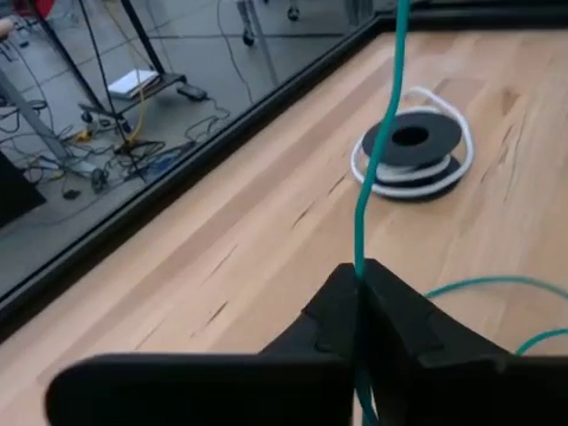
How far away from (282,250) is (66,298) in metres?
0.162

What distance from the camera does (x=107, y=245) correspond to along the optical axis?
31.5 cm

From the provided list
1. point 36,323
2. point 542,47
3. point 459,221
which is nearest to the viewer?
point 459,221

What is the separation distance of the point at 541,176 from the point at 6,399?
0.360 m

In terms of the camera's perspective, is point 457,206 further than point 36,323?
No

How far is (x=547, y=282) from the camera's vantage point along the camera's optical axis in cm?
18.7

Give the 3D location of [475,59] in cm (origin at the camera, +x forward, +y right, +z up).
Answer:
(39.1, 20.4, 16.4)

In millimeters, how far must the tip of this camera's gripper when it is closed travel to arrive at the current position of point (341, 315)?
37

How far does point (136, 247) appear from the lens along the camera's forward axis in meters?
0.313

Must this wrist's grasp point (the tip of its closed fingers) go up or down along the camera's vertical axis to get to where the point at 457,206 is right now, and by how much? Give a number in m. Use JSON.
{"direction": "up", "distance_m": 0.025}

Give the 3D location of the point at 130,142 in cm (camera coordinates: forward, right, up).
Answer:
(238.6, -90.8, 42.0)

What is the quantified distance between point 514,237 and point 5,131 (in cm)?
269.6

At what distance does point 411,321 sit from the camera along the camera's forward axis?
68 mm

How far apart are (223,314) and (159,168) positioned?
191.5cm

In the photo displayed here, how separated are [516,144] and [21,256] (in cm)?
206.9

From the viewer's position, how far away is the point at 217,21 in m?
3.763

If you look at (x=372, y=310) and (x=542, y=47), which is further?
(x=542, y=47)

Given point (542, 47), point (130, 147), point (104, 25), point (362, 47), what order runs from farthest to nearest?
point (104, 25) → point (130, 147) → point (362, 47) → point (542, 47)

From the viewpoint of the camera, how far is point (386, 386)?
7.4 cm

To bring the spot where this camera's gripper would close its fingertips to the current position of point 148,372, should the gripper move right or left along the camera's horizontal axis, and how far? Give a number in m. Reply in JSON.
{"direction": "left", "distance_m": 0.033}

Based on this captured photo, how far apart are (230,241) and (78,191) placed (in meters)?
2.117

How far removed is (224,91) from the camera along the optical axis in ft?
8.487

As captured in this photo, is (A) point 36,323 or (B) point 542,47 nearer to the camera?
(A) point 36,323

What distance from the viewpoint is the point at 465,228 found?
0.753ft

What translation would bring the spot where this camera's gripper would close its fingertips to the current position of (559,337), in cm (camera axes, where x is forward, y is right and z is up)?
(5.8, 10.8, -3.9)

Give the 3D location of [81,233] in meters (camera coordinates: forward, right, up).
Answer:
(0.314, -0.157, -0.016)

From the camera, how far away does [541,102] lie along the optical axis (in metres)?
0.301
